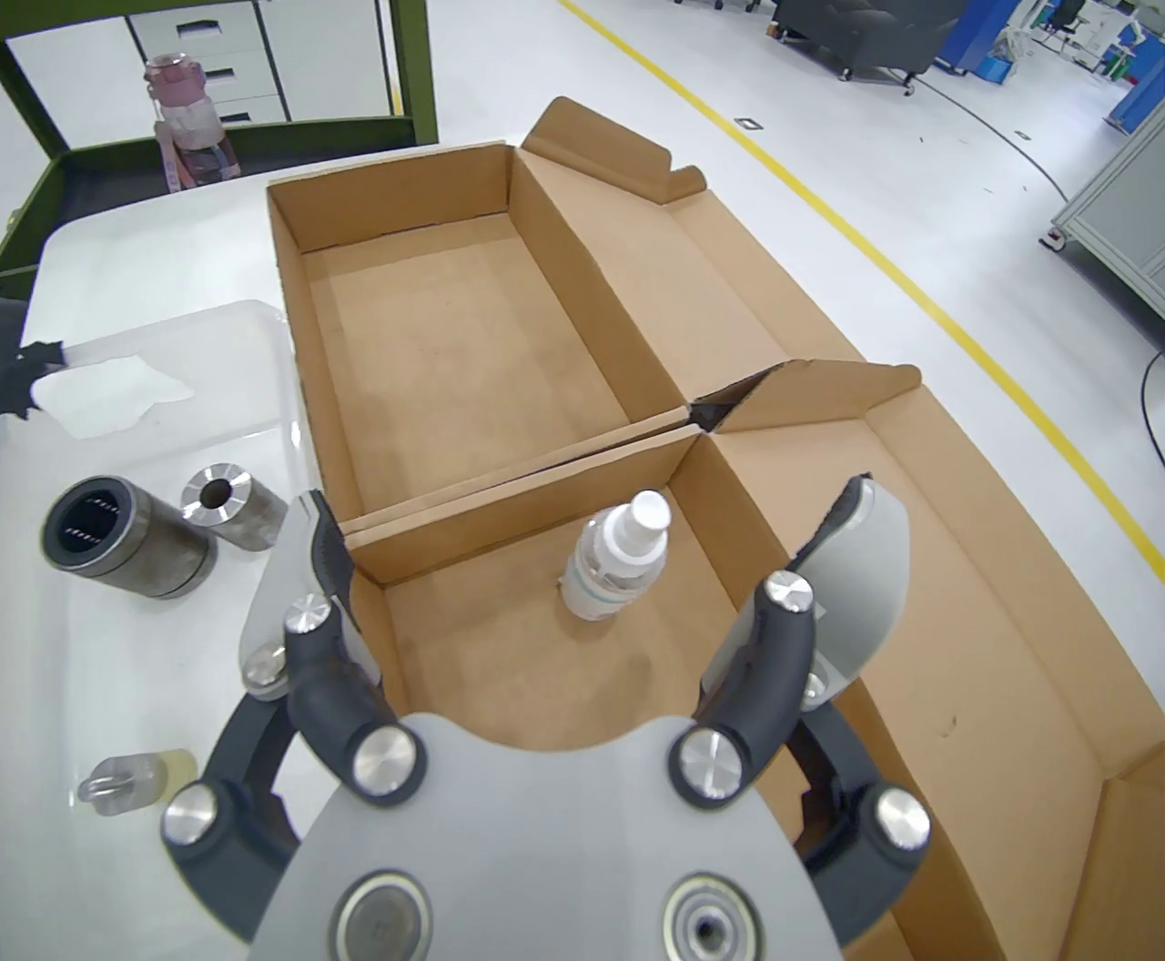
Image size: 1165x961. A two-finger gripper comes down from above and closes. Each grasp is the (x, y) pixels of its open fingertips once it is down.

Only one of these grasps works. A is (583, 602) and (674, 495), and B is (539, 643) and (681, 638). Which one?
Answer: A

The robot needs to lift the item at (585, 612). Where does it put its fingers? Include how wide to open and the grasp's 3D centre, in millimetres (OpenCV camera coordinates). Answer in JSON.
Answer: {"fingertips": [[568, 546], [695, 547]], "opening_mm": 53, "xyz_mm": [26, 34, 177]}

